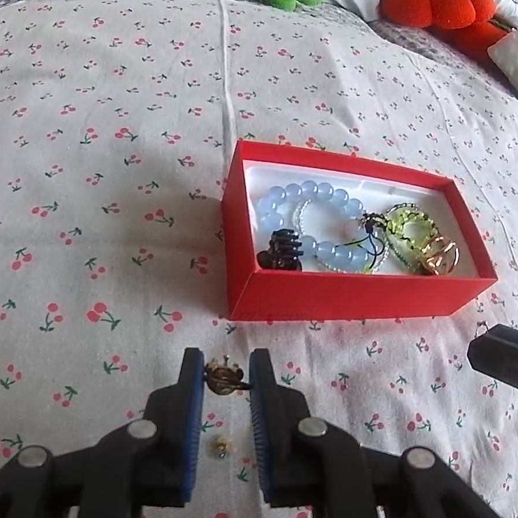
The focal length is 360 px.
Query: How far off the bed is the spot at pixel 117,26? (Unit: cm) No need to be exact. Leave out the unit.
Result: 3
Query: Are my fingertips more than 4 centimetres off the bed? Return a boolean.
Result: True
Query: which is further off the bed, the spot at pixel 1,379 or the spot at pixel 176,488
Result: spot at pixel 176,488
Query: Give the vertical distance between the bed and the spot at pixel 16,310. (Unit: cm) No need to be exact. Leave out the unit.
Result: 0
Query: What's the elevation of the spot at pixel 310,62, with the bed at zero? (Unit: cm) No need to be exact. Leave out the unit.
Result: 2
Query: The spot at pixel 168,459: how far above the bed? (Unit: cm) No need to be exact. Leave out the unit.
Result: 10
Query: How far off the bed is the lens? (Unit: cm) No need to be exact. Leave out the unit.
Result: 18
